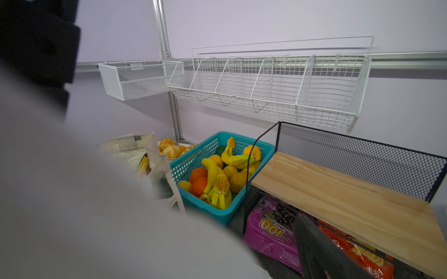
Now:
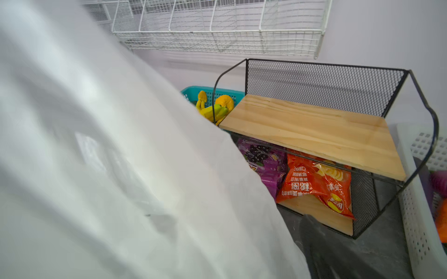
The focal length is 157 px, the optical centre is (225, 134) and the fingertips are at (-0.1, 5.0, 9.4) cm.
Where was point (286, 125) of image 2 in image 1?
[318, 193]
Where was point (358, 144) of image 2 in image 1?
[401, 231]
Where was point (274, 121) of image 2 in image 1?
[306, 186]
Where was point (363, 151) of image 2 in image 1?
[407, 242]
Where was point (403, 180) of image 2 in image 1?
out of view
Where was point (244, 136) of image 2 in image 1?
[274, 197]
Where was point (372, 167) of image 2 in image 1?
[421, 265]
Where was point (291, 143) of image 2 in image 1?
[325, 216]
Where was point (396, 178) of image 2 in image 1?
out of view
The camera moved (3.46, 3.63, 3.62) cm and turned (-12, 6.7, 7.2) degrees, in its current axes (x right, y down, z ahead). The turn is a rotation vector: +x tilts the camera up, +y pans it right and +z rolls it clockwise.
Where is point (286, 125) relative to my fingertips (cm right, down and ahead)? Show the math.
Match in image 1: (318, 193)
Lens distortion: small, but non-square pixels can throw off triangulation
Depth by eye ≈ 30.4 cm
Right of the camera ≈ 11.6 cm
Down from the camera ≈ -1.6 cm
From the fingertips = (right, down, depth) - fingertips = (11.6, -1.6, 30.4) - (-0.1, 5.0, 9.4) = (11.7, -6.6, 21.0) cm
Between the fingers? no
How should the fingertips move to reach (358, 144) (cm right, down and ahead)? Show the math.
Match in image 1: (401, 231)
Lens distortion: small, but non-square pixels can throw off triangulation
Depth by eye ≈ 25.1 cm
Right of the camera = (x - centre x) × depth / focal length = (358 - 225) × 25.1 / 157 = 21.3 cm
Down from the camera = (y - centre y) × depth / focal length = (144 - 134) × 25.1 / 157 = 1.6 cm
From the fingertips = (right, down, depth) - fingertips = (21.3, 1.6, 25.1) - (-0.1, 5.0, 9.4) = (21.4, -3.4, 15.7) cm
Between the fingers? no
